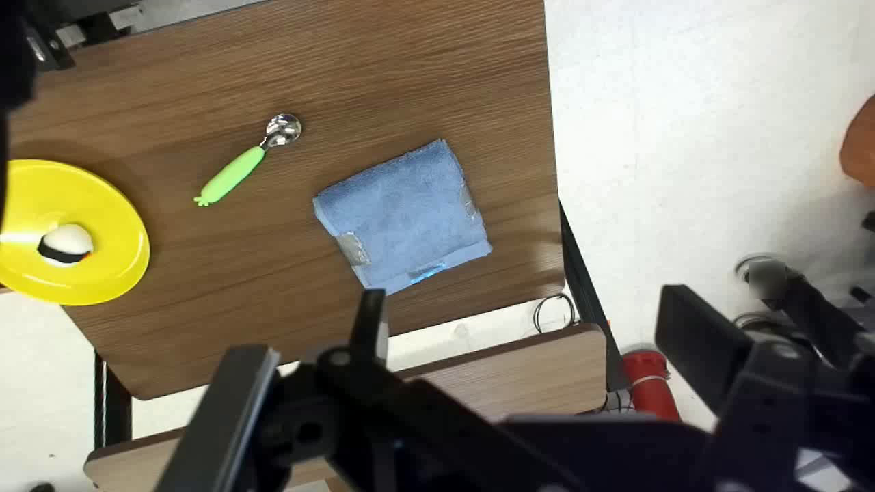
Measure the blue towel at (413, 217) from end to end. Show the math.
Physical size ≈ 16.6 cm
Endpoints: (340, 248), (469, 194)
Apparent size = √((469 − 340)² + (248 − 194)²) = 140 px
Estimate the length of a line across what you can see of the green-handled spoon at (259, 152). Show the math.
Physical size ≈ 14.5 cm
Endpoints: (206, 205), (296, 116)
Apparent size = √((296 − 206)² + (205 − 116)²) = 127 px
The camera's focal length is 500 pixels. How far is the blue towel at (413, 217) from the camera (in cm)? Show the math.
Depth = focal length × physical size / apparent size = 500 × 16.6 / 140 = 59.3 cm
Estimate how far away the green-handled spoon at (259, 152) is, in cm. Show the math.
Depth = focal length × physical size / apparent size = 500 × 14.5 / 127 = 57.1 cm
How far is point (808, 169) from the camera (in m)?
1.44
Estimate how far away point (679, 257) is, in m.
1.56
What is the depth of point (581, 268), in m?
0.69
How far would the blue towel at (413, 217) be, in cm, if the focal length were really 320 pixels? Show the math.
Depth = focal length × physical size / apparent size = 320 × 16.6 / 140 = 37.9 cm
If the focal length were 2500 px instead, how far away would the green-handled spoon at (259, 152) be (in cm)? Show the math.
Depth = focal length × physical size / apparent size = 2500 × 14.5 / 127 = 285.4 cm
